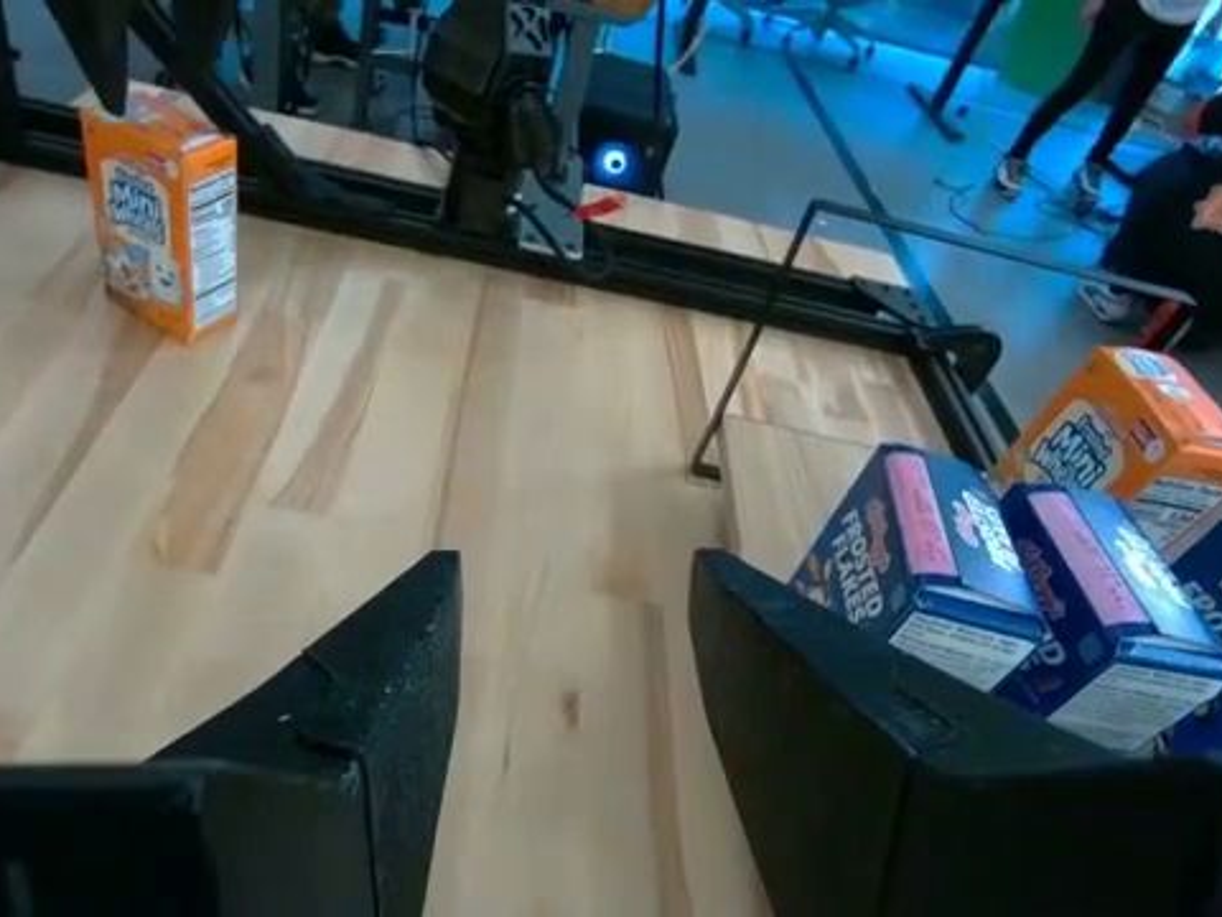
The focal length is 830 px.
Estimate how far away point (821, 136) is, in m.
3.486
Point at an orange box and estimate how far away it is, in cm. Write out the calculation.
Pixel: (161, 161)
Endpoints: (159, 90), (159, 327)
Size in the image = 327 - 90 = 237 px
Actual size ~ 13.5 cm
Depth = focal length * actual size / size in the image = 830 * 13.5 / 237 = 47.3 cm
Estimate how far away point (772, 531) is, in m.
0.421
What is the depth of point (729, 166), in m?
3.011
